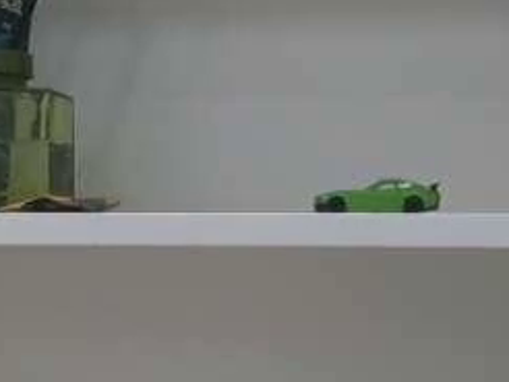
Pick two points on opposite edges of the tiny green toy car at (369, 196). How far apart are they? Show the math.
Actual span ≈ 7.8 cm
Edge pixels: (319, 196), (439, 196)
Span in the image = 439 - 319 = 120 px
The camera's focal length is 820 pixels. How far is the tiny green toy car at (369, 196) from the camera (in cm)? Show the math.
Depth = focal length × actual span / span in the image = 820 × 7.8 / 120 = 53.3 cm
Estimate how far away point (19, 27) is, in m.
0.674
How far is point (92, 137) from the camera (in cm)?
69.4
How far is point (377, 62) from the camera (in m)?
0.663
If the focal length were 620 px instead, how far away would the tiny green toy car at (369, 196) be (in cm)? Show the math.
Depth = focal length × actual span / span in the image = 620 × 7.8 / 120 = 40.3 cm
